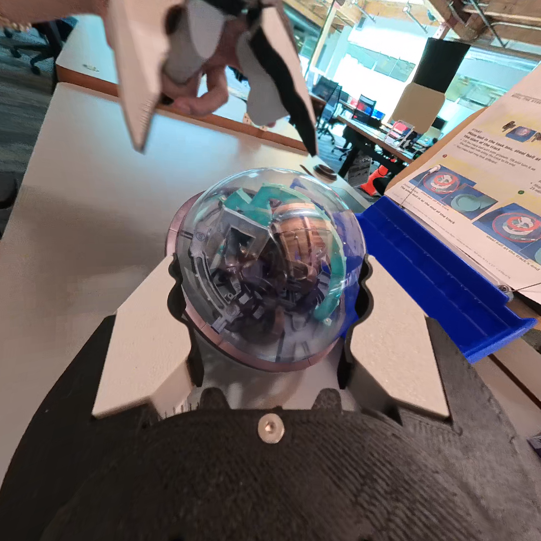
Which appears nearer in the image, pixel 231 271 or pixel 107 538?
pixel 107 538

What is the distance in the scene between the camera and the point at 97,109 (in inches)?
18.24

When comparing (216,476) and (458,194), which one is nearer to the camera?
(216,476)

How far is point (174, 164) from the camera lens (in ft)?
1.401

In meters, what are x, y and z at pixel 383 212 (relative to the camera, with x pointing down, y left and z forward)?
(-0.111, -0.213, 0.429)

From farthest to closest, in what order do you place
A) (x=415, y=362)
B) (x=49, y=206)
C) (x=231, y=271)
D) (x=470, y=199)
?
(x=470, y=199)
(x=49, y=206)
(x=231, y=271)
(x=415, y=362)

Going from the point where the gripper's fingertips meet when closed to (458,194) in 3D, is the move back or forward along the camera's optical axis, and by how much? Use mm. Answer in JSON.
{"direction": "forward", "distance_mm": 224}

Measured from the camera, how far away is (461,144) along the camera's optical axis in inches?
15.61

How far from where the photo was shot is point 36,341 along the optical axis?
167 millimetres

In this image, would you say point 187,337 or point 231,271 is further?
point 231,271

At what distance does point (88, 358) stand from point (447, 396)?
0.102 meters

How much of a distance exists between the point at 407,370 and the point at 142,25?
17.7 cm

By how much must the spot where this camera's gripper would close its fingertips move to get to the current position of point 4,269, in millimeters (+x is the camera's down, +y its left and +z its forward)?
(13, 226, 40)

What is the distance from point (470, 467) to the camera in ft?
0.156

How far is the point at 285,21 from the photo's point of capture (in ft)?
0.563

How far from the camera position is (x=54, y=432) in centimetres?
5.2

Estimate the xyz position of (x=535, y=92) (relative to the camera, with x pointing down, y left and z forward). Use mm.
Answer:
(-279, -416, 356)

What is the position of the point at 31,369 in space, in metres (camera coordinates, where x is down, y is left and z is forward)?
(0.068, 0.164, 0.155)

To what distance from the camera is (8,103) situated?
5.567 ft

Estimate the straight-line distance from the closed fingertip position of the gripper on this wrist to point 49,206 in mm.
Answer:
274

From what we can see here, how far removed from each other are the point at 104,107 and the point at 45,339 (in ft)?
1.760

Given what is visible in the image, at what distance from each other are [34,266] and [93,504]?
0.248m

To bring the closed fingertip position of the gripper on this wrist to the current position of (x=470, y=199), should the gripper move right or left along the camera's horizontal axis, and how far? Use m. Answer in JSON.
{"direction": "right", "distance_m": 0.322}

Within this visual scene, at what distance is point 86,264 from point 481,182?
55.5 centimetres

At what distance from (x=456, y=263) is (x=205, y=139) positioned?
592 mm

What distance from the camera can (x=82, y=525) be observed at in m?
0.038

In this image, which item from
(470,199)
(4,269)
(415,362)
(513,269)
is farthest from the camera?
(470,199)
